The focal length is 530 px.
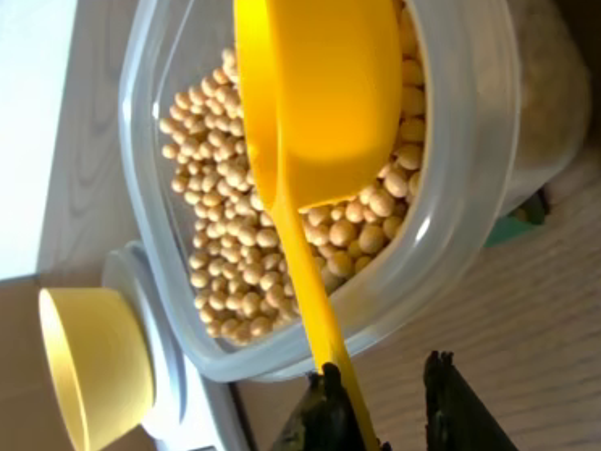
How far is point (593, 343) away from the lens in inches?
5.32

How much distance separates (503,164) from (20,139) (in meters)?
0.746

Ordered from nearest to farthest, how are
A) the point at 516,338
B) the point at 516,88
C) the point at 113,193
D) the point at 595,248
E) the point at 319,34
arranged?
1. the point at 516,88
2. the point at 319,34
3. the point at 595,248
4. the point at 516,338
5. the point at 113,193

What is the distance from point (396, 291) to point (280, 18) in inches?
2.10

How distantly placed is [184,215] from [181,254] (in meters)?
0.015

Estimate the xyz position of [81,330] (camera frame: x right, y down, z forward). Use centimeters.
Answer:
(-13.3, 6.5, 34.2)

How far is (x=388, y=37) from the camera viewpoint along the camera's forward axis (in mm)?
105

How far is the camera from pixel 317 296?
0.100 meters

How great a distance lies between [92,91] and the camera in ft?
1.739

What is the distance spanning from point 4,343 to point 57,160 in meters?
0.533

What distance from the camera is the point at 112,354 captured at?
13.64 inches

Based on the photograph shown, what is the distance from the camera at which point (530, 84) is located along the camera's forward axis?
3.87 inches

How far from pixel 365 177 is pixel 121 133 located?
0.401ft

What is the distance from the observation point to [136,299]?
0.368 m

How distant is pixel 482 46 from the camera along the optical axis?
0.241ft

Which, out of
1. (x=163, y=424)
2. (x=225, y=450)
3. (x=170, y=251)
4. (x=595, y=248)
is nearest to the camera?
(x=595, y=248)

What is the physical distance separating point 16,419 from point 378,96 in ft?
3.782

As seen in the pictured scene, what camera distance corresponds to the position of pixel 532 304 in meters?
0.150

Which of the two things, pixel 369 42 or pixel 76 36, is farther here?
pixel 76 36

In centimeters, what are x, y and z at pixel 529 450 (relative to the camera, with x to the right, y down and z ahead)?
(7.3, 7.2, 15.9)

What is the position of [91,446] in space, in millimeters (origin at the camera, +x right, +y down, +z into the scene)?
(-128, 138, 345)

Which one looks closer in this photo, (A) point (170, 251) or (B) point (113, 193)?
(A) point (170, 251)

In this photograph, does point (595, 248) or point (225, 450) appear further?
point (225, 450)
